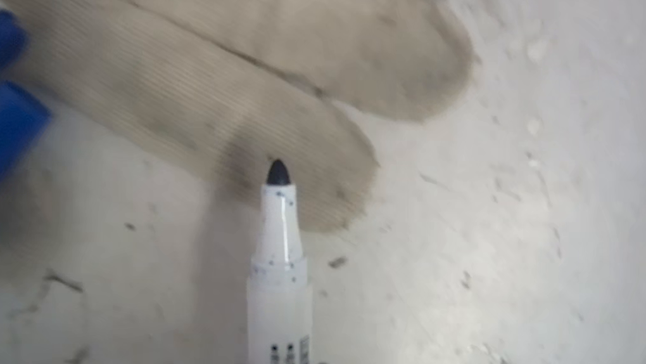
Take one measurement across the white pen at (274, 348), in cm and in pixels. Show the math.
True span ≈ 1.2 cm
Edge pixels: (248, 348), (310, 348)
Span in pixels = 310 - 248 = 62 px
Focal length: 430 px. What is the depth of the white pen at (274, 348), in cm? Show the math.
Distance from the camera = focal length * true span / span in pixels = 430 * 1.2 / 62 = 8.3 cm
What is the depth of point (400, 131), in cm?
10.9
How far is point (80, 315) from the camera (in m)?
0.110
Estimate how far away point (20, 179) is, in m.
0.105
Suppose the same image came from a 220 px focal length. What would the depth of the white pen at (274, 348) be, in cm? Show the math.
Distance from the camera = focal length * true span / span in pixels = 220 * 1.2 / 62 = 4.3 cm
